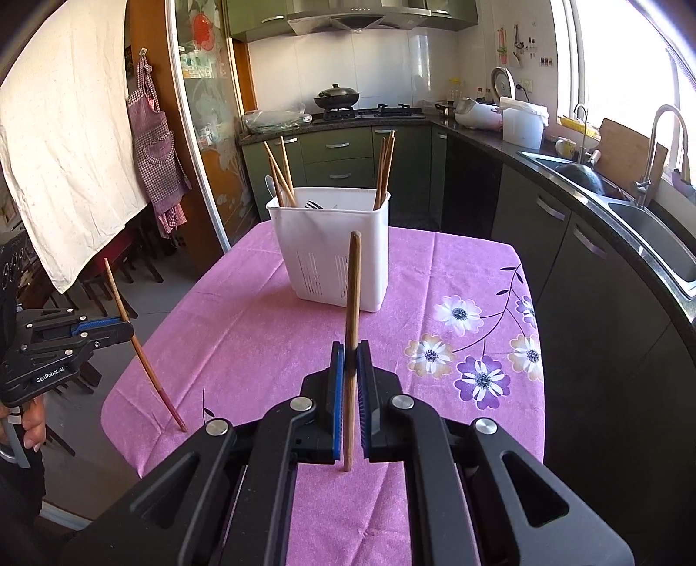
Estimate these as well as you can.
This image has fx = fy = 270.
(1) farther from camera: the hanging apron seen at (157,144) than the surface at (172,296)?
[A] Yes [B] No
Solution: [B] No
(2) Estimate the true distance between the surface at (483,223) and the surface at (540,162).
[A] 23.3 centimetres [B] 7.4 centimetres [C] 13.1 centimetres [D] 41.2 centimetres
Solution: [D] 41.2 centimetres
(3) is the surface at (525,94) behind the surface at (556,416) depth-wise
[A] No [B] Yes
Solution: [B] Yes
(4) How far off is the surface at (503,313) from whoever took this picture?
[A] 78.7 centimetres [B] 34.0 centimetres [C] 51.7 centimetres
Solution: [B] 34.0 centimetres
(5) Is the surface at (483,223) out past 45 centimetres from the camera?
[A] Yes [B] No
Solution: [A] Yes
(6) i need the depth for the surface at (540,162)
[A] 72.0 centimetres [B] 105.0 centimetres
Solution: [A] 72.0 centimetres
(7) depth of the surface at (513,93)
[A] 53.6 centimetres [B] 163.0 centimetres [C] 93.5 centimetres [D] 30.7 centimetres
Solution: [C] 93.5 centimetres
